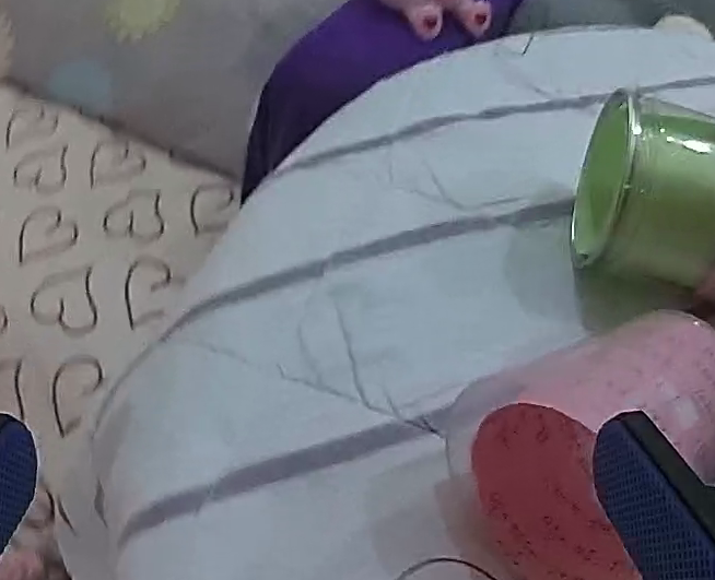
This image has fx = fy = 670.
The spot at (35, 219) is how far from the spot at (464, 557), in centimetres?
73.7
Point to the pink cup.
(539, 488)
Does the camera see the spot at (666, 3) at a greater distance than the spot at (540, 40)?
Yes
